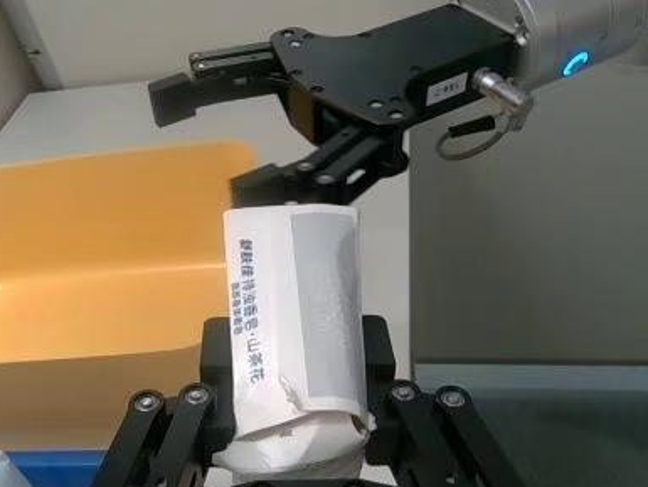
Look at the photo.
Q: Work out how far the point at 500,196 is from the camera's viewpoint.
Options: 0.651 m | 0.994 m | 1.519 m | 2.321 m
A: 0.994 m
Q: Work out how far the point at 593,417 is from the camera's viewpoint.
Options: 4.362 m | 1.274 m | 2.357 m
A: 1.274 m
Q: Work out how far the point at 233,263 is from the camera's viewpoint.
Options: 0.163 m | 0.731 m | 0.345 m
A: 0.163 m
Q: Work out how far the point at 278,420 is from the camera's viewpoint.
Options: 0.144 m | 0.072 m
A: 0.144 m
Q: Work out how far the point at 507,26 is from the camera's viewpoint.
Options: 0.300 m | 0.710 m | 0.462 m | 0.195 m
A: 0.300 m
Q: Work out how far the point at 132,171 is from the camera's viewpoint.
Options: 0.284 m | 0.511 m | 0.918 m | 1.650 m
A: 0.511 m
